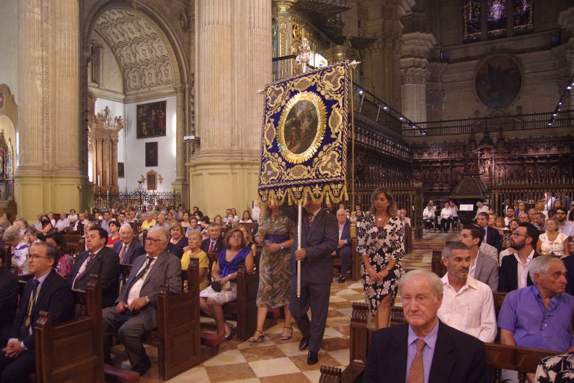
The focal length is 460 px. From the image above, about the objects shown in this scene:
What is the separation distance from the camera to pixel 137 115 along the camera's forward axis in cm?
2591

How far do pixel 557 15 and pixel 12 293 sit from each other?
1494 inches

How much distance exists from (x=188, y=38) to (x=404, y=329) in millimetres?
24309

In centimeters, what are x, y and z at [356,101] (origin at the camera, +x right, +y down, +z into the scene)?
(344, -449, 2277)

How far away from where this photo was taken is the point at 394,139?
79.3 feet

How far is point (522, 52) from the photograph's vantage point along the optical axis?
33.3 m

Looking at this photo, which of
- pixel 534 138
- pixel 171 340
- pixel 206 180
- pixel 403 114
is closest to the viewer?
pixel 171 340

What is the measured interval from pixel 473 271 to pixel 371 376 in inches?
83.6

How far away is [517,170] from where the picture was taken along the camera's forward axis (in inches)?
974

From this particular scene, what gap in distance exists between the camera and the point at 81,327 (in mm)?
3523

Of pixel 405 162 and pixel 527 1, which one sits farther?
pixel 527 1

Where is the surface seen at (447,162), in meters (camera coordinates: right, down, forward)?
(9.22, -1.69, 26.34)

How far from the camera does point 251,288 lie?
540 cm

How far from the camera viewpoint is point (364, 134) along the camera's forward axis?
60.9 feet

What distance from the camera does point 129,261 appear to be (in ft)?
18.5

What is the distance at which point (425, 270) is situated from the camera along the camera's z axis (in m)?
2.34

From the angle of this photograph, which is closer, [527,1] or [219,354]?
[219,354]

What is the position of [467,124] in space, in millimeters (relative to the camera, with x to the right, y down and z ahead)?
(11971, -4431, 30297)

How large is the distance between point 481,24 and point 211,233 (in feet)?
117

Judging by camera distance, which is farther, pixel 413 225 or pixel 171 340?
pixel 413 225

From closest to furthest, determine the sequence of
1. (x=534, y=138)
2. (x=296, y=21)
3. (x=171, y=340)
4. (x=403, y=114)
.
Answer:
(x=171, y=340) < (x=296, y=21) < (x=534, y=138) < (x=403, y=114)

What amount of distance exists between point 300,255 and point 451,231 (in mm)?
15651

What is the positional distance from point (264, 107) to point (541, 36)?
113 ft
